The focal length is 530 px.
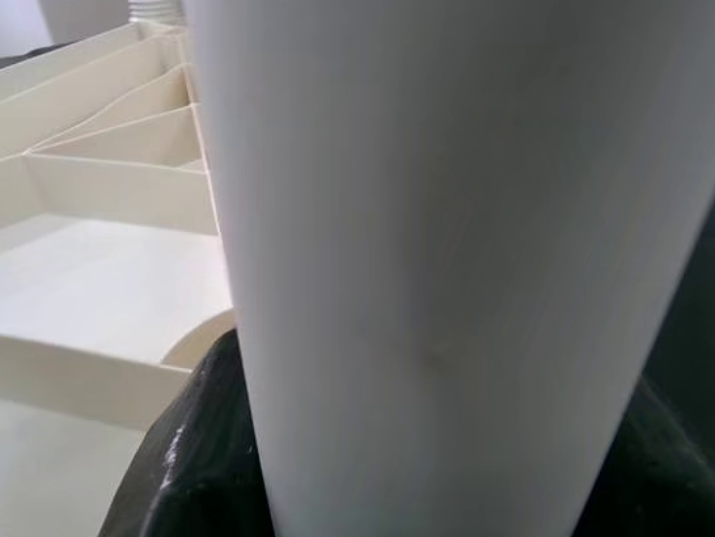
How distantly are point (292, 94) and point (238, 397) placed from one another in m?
0.036

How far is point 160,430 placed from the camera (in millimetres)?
62

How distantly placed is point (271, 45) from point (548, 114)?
0.024 meters

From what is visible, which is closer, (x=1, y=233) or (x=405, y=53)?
(x=405, y=53)

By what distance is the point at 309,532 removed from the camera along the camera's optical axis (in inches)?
2.24

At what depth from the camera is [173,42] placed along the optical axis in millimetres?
448

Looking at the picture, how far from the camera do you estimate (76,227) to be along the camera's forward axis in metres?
0.254

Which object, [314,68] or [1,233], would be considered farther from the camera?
[1,233]

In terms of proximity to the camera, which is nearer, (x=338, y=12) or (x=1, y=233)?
(x=338, y=12)

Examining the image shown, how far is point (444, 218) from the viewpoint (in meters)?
0.048

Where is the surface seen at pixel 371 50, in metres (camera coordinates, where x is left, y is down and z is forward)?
(-0.001, -0.018, 0.043)

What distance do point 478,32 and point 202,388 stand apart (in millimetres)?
49

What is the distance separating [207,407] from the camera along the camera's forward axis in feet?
0.205

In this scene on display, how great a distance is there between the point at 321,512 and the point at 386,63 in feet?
0.146

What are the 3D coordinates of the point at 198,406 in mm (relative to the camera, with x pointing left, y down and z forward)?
(19, 16, 63)

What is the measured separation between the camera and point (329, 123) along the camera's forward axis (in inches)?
1.84

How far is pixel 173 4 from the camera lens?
468 mm

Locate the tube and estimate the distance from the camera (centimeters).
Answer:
(453, 222), 4.8 centimeters
